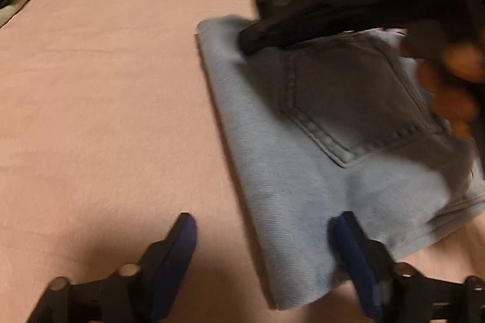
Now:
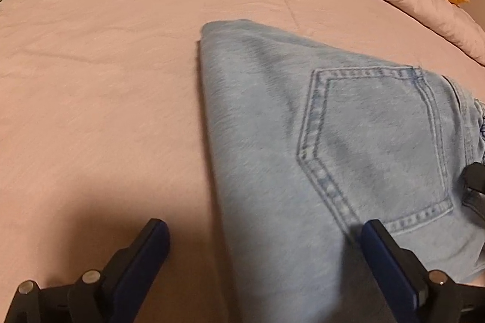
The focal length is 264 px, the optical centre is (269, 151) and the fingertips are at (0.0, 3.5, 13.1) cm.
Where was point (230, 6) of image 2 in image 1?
[219, 5]
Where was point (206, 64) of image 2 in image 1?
[206, 50]
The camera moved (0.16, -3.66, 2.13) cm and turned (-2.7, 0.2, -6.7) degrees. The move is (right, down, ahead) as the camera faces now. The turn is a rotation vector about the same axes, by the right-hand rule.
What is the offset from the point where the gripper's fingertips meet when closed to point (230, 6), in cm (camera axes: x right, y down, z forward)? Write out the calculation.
Same point in image 1: (219, 5)
Lens distortion: too large to triangulate
Depth: about 21.3 cm
Right of the camera: about -3.5 cm
Down from the camera: about -13.3 cm
Offset = (right, down, depth) - fingertips = (-3.5, -13.3, 21.3) - (0.0, 3.5, 13.1) = (-3.5, -16.8, 8.2) cm
Is that point where the fingertips would close? no
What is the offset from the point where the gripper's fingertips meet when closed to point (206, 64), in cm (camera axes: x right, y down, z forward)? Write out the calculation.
Same point in image 1: (206, 50)
Lens distortion: too large to triangulate
Depth: about 13.4 cm
Right of the camera: about -3.4 cm
Down from the camera: about -4.7 cm
Offset = (right, down, depth) - fingertips = (-3.4, -4.7, 13.4) - (0.0, 3.5, 13.1) = (-3.4, -8.2, 0.3) cm
Is that point where the fingertips would close? no
